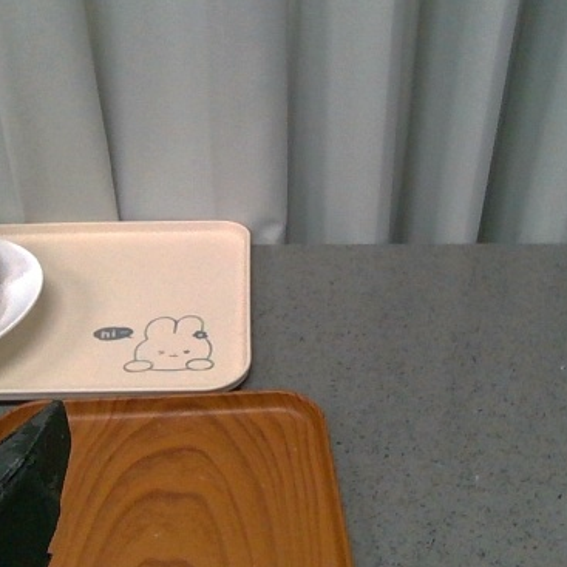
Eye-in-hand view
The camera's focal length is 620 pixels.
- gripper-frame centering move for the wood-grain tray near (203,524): left: 0.041 meters / down: 0.228 meters
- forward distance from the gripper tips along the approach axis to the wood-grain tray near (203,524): 0.157 meters
